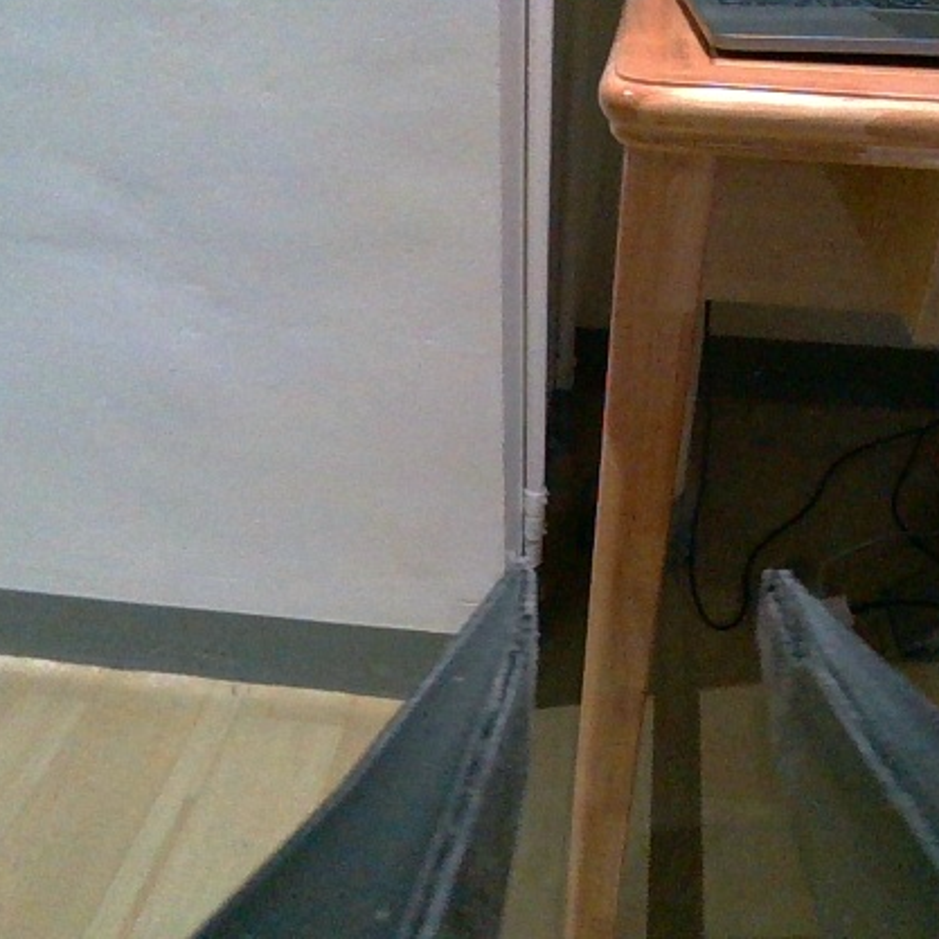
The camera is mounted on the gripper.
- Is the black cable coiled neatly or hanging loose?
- The black cable is hanging loose in curves.
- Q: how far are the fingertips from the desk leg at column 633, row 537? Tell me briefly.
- Looks like 37.3 cm.
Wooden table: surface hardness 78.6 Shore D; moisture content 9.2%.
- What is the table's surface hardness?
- 78.6 Shore D
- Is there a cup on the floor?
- No, none is visible.
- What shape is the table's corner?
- The table's corner is rounded.
